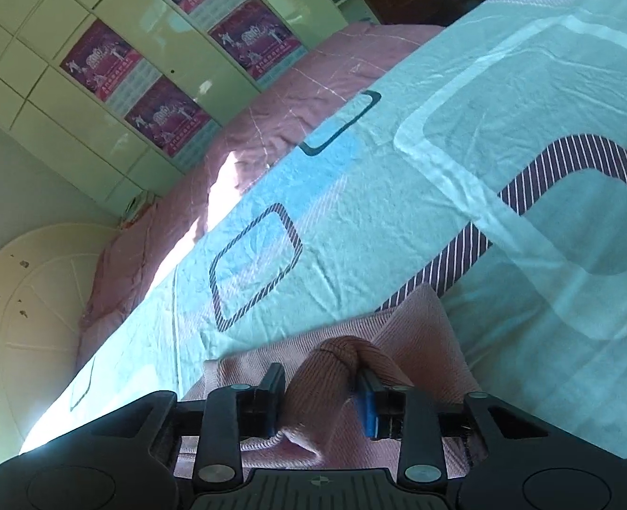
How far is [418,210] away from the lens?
0.775ft

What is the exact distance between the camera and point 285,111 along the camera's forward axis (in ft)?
4.032

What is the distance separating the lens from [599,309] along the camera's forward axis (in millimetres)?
127

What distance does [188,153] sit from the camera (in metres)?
2.259

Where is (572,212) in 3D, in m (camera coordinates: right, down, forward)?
(0.147, -0.028, 0.160)

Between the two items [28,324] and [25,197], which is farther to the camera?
[25,197]

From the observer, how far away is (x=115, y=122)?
196.6 cm

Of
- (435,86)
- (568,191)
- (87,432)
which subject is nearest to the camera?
(87,432)

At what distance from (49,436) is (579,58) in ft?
3.253

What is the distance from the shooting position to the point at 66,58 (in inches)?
62.02

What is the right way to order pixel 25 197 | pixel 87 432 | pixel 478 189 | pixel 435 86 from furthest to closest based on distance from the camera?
1. pixel 25 197
2. pixel 435 86
3. pixel 478 189
4. pixel 87 432

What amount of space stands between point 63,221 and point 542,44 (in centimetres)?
236.3

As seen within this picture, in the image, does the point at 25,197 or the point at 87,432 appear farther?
the point at 25,197

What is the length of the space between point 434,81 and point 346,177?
140mm

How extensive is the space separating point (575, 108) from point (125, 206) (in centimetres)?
267.0

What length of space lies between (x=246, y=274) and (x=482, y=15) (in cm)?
42.7

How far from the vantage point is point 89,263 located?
176.6 cm

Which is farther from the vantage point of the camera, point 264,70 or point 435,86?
point 264,70

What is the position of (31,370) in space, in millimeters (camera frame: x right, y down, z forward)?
(-1167, 439, 1045)

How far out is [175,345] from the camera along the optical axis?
1.121 feet

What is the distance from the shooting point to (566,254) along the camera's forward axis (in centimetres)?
15.3

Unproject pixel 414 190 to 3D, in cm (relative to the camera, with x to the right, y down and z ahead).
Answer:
(7.4, -4.8, 24.8)

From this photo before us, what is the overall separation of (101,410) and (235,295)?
287 millimetres
